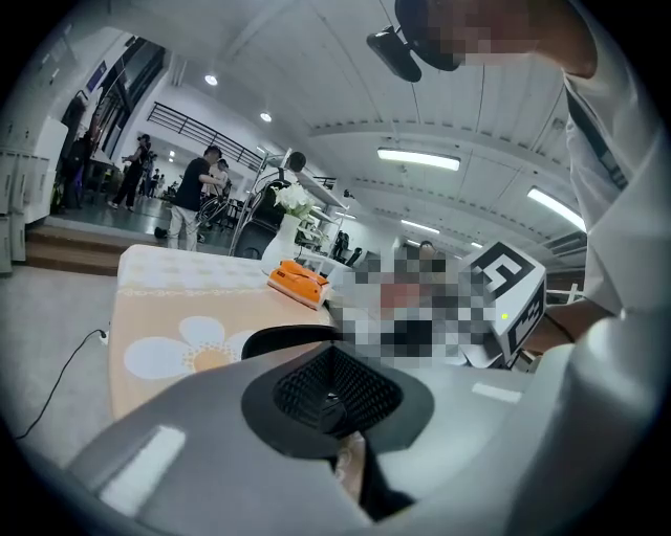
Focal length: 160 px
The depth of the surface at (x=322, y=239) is 330.4 cm.
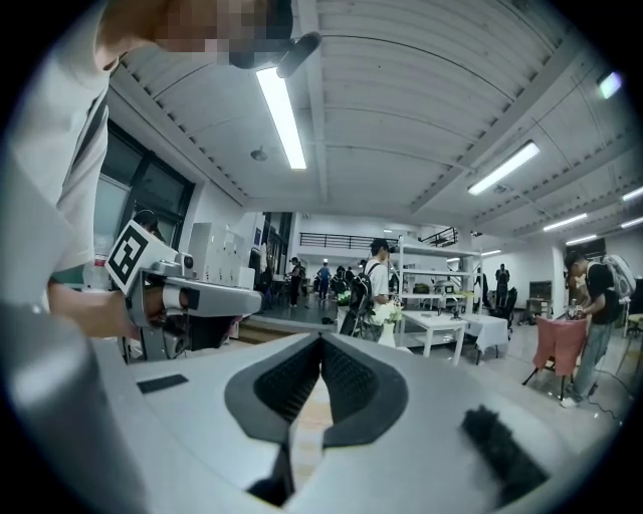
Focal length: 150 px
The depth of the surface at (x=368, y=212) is 303.1 cm.
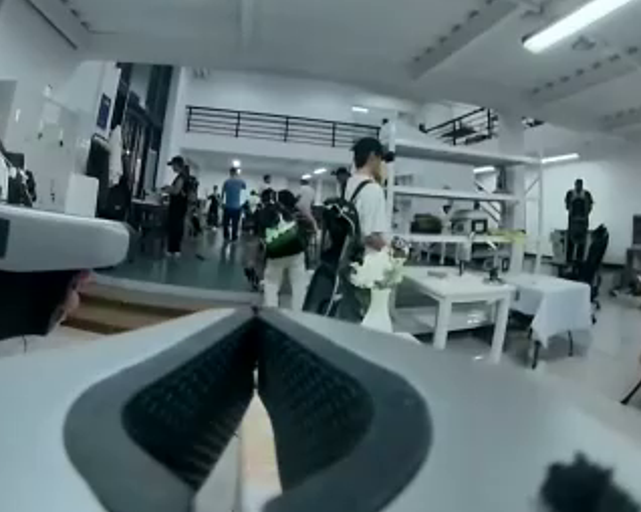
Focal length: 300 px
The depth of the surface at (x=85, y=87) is 243.0 cm.
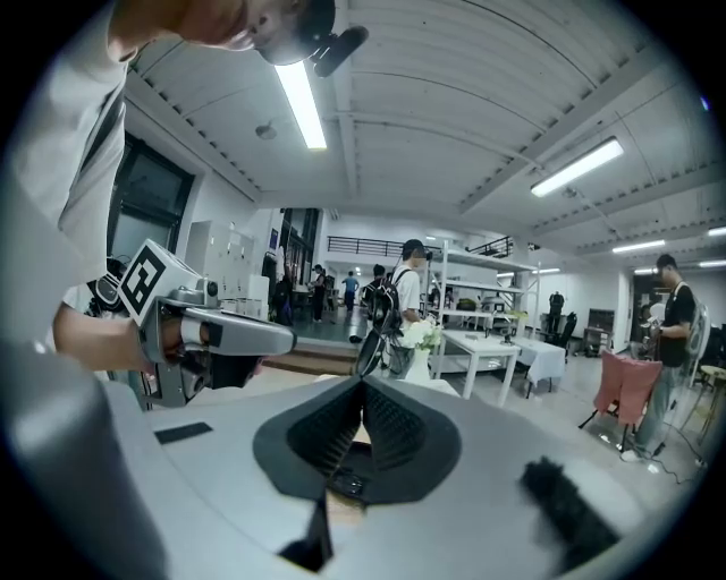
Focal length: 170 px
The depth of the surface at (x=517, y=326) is 241.9 cm.
